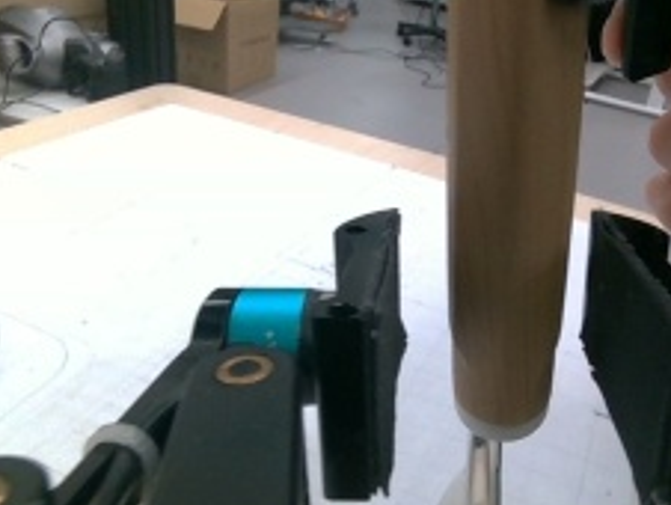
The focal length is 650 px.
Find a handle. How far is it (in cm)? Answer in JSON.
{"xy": [518, 31], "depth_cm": 8.8}
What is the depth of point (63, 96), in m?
2.281
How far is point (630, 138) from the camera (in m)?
3.133
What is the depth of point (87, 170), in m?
0.506
